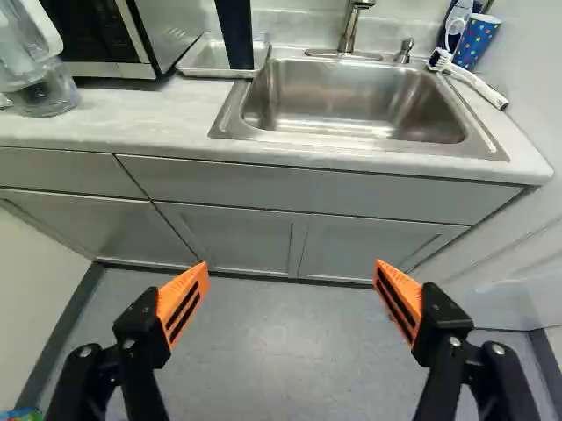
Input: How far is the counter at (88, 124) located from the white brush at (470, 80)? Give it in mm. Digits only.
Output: 992
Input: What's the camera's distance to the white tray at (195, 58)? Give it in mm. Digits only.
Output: 601
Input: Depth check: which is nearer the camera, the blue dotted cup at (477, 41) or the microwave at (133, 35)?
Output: microwave
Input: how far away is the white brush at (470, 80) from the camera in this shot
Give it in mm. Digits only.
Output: 593
